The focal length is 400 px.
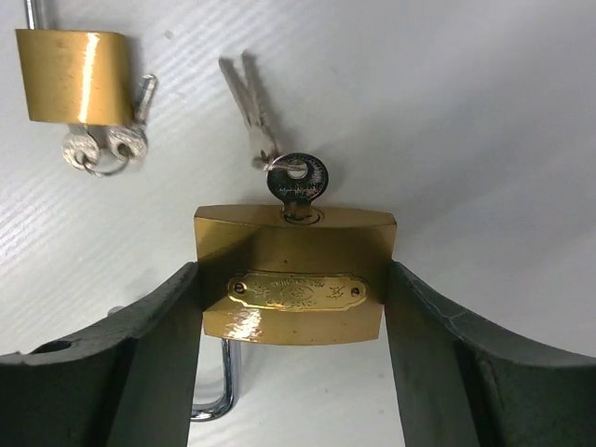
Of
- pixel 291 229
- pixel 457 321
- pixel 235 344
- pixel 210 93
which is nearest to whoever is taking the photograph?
pixel 457 321

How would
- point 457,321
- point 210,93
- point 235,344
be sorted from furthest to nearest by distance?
1. point 235,344
2. point 210,93
3. point 457,321

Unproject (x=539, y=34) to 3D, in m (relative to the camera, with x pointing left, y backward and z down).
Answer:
(-0.079, -0.131, -0.062)

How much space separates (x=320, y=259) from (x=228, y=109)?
66 mm

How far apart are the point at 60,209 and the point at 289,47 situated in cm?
11.4

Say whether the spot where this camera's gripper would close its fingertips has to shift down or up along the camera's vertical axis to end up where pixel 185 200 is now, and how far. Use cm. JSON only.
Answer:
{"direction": "up", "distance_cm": 2.6}

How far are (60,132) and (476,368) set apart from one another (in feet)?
0.534

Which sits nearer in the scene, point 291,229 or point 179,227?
point 291,229

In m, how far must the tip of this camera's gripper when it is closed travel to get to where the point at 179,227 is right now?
0.053

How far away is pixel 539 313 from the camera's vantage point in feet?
0.537

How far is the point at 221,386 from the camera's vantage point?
7.52 inches

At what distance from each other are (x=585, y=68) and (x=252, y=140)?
4.56 inches

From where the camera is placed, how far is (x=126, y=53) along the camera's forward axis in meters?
0.141

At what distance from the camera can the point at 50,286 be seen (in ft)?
0.594

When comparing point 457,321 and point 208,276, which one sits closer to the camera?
point 457,321

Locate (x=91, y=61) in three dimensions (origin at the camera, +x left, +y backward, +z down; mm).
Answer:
(70, -136, -55)

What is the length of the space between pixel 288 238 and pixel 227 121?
0.054 metres

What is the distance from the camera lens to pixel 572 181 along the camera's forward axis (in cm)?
14.5

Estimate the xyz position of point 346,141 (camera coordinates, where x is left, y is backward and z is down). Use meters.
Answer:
(-0.018, -0.148, -0.030)

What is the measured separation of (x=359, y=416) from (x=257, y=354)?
0.191 feet

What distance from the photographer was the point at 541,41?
0.430 ft

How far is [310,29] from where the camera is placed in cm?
13.6

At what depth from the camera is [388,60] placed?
0.137 metres

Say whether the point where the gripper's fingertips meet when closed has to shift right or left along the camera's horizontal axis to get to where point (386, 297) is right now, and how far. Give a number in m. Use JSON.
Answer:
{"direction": "right", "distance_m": 0.031}

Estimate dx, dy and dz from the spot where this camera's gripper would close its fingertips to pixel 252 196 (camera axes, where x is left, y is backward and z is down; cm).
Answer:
(1.7, -0.9, -2.8)

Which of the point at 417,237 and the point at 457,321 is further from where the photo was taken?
the point at 417,237

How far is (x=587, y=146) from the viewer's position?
0.141 metres
